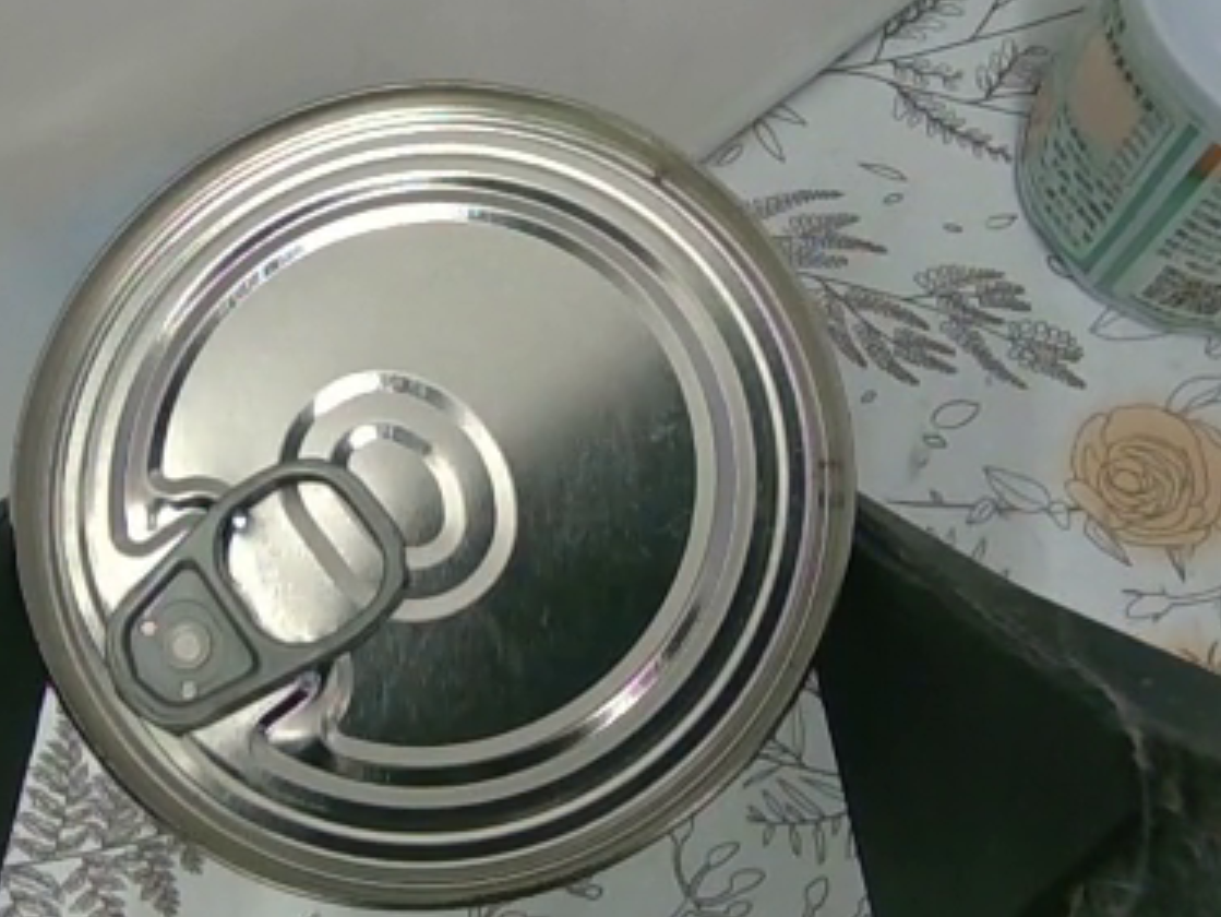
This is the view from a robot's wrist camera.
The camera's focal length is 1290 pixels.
Side to side, the width of the can at (433, 453) is about 76 mm.
From the lens, the can at (433, 453) is about 120 mm away.
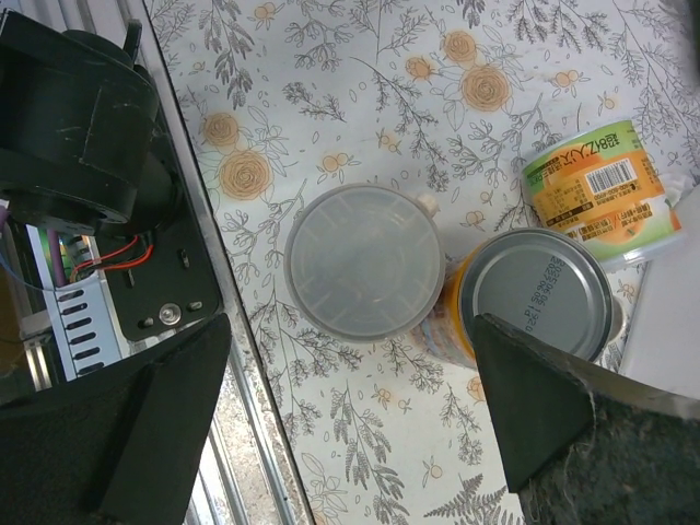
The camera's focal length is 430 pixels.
Side to side, the width of the translucent grey lid at (365, 259) is about 64 mm.
From the lens, the translucent grey lid at (365, 259) is about 172 mm away.
